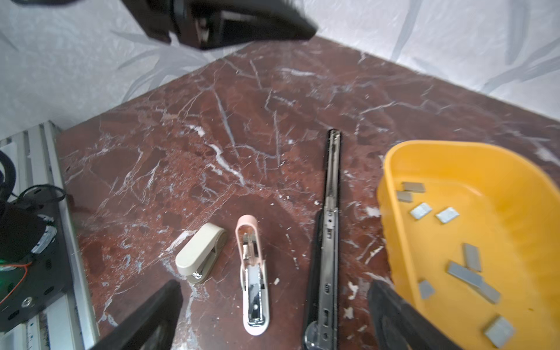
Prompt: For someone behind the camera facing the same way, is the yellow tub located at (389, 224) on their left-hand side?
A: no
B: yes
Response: A

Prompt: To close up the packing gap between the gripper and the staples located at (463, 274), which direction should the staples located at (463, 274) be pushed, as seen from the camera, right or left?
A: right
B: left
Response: B

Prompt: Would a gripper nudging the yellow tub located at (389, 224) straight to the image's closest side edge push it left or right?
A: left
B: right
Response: B

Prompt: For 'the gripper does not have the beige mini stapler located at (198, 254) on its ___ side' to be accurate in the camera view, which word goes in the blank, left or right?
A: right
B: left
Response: A

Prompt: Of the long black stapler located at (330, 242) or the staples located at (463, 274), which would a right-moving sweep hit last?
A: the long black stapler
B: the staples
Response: B

